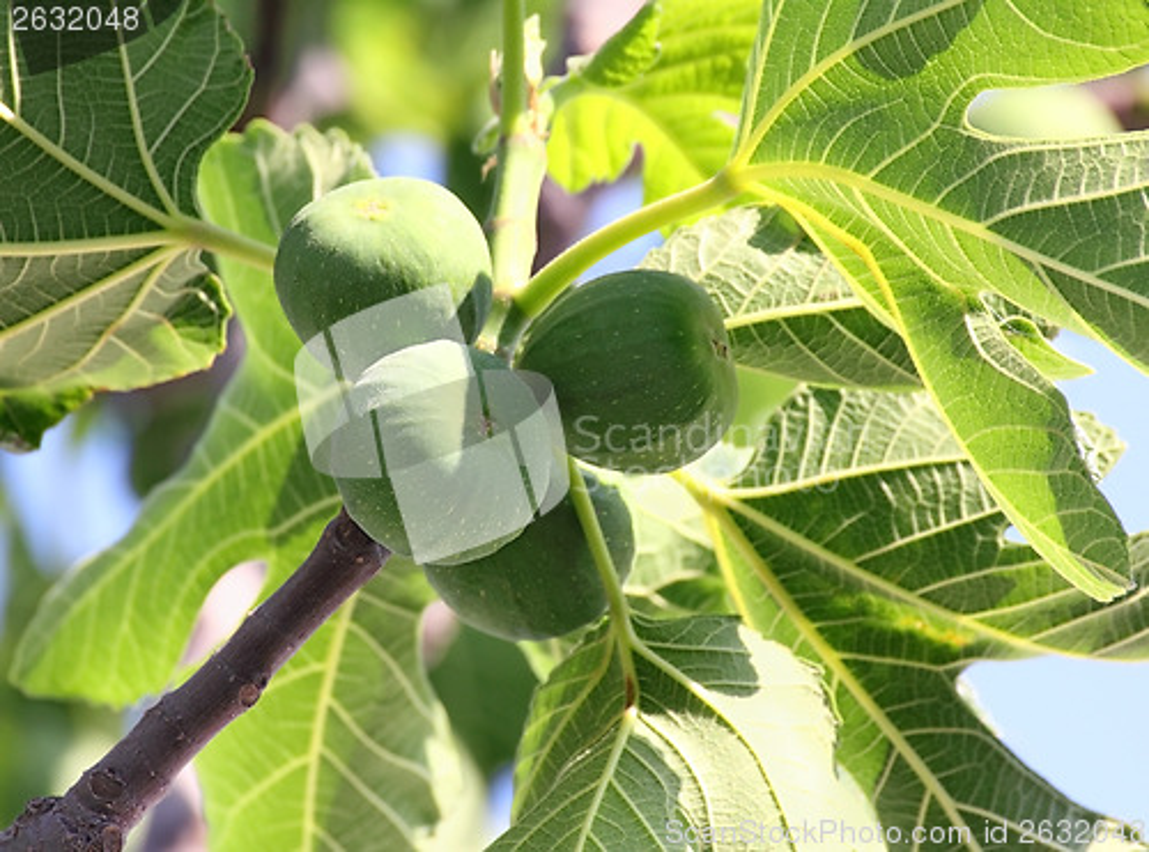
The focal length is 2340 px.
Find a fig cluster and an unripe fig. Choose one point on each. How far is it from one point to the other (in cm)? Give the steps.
Fig cluster: pixel (486, 400), depth ≈ 41.1 cm
Unripe fig: pixel (437, 453), depth ≈ 40.5 cm
Offset in the image plane ≈ 1.2 cm
Depth offset = 41.1 - 40.5 = 0.6 cm
Total distance = sqrt(offset in the image plane^2 + depth offset^2) = sqrt(1.2^2 + 0.6^2) = 1.3 cm
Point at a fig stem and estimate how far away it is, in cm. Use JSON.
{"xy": [607, 582], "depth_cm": 47.0}
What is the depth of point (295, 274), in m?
0.44
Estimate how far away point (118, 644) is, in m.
0.61
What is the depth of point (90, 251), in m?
0.49
